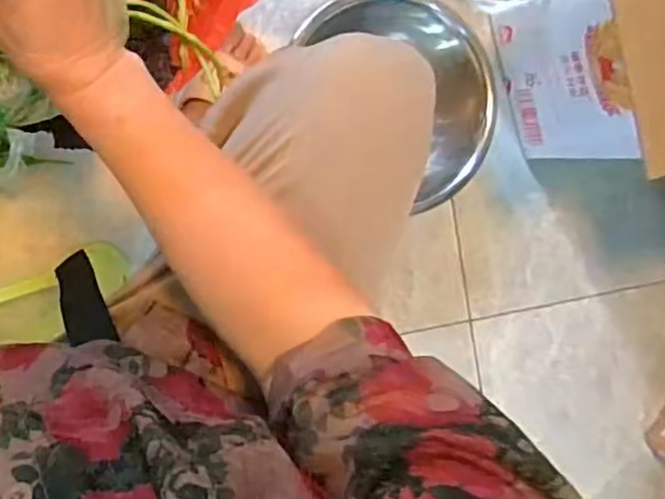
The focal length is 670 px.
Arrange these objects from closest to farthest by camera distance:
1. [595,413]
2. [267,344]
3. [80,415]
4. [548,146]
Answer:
[80,415] < [267,344] < [548,146] < [595,413]

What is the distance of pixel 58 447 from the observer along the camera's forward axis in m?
0.278

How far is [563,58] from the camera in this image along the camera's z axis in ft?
2.898

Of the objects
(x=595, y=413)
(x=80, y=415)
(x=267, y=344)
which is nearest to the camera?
(x=80, y=415)

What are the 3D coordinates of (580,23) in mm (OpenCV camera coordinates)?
(272, -269, 845)

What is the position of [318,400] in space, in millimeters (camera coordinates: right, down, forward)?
(-12, 71, 345)

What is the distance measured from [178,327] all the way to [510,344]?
692 millimetres

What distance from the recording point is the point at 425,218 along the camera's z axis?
3.082ft

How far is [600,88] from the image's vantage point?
2.787ft

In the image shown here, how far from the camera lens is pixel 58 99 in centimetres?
33.8

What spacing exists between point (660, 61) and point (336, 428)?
620 mm

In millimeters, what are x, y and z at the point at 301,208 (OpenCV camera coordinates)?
(-23, -27, 418)

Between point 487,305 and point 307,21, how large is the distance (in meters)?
0.474

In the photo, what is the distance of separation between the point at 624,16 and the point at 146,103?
2.042ft

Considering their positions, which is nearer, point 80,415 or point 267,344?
point 80,415

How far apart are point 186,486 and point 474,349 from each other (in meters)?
0.811

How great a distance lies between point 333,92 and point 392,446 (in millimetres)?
217

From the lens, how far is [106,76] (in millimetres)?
346

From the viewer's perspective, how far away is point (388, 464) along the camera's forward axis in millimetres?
305

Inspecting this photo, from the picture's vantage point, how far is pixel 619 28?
31.78 inches

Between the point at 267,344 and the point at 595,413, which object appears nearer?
the point at 267,344

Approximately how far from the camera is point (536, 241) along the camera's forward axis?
3.378ft

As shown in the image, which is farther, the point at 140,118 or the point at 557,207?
the point at 557,207
